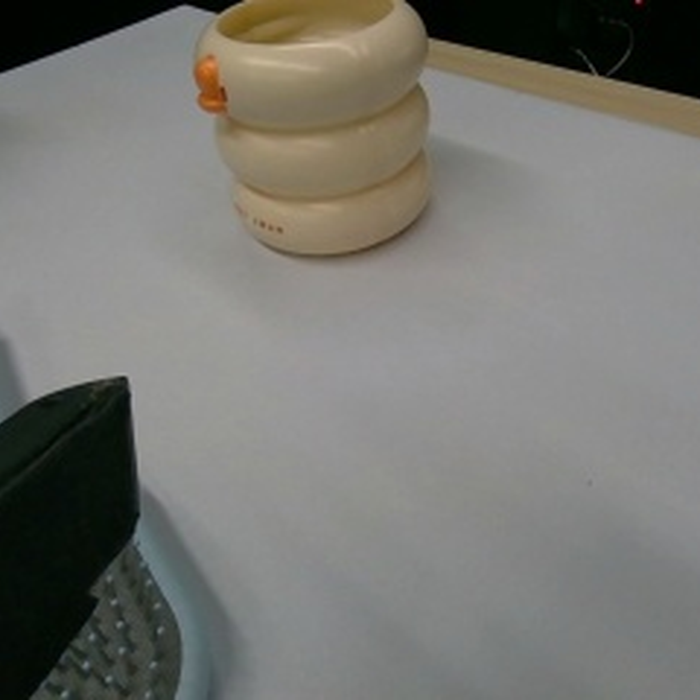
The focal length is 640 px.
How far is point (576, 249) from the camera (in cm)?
29.8
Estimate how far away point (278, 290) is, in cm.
29.6
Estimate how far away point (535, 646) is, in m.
0.172
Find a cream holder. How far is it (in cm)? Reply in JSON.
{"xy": [310, 65], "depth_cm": 24.4}
